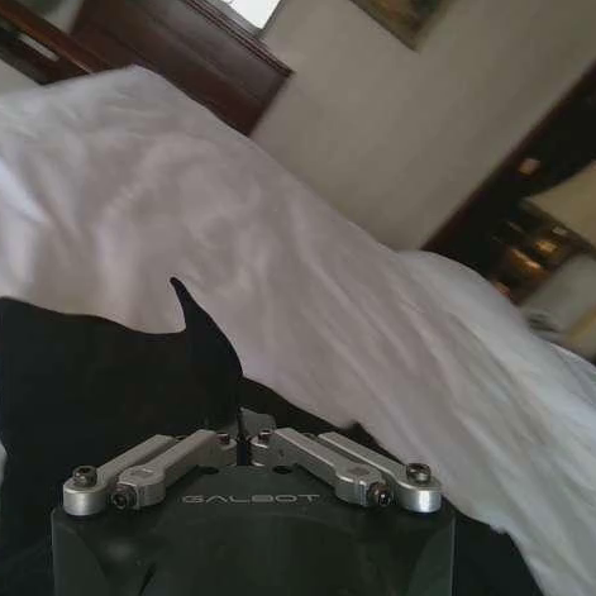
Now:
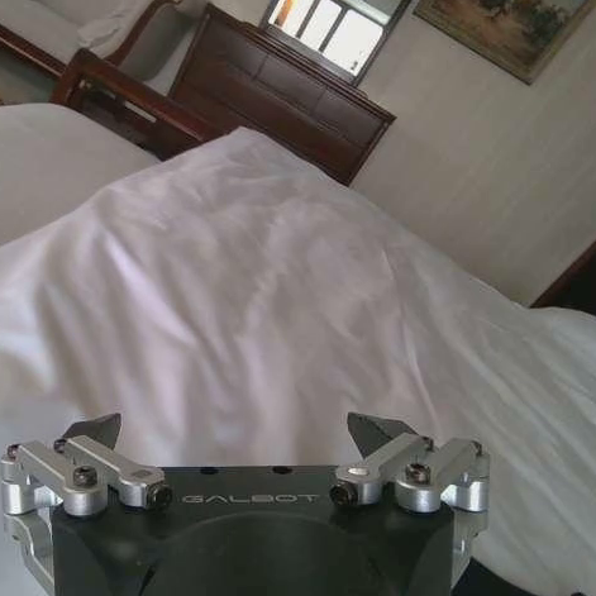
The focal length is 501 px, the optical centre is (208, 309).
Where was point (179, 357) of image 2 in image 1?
[31, 229]
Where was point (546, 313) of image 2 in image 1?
[411, 254]
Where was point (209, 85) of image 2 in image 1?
[111, 24]
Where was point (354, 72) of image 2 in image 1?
[260, 26]
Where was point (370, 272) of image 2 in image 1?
[238, 197]
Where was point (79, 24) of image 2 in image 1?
out of view
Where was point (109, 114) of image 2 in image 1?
[4, 48]
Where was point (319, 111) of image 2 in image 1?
[221, 61]
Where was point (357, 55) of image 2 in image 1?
[264, 10]
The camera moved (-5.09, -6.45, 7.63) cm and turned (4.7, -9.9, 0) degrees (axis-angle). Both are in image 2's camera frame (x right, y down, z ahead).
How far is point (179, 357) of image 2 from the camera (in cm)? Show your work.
Match in image 1: (31, 229)
Lens distortion: small
With the camera's turn undone = (31, 229) rotated by (-4.7, 9.9, 0) degrees = (125, 273)
Shift in y = 273 - 357 = -84 px
Pixels from centre = 273 - 309 = -36 px
Depth = (focal length * move down - pixels from centre * move ahead) / shift = (501 * (-6.45) - (-36) * 7.63) / (-84) = (-3231.45 - (-274.68)) / (-84) = -2956.77 / (-84) = 35.2 cm
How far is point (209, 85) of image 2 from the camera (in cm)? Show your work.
Match in image 1: (111, 24)
Lens distortion: small
With the camera's turn undone = (111, 24) rotated by (-4.7, 9.9, 0) degrees = (201, 81)
Shift in x = 201 - 209 = -8 px, too small to triangulate
Depth ~ 274.4 cm
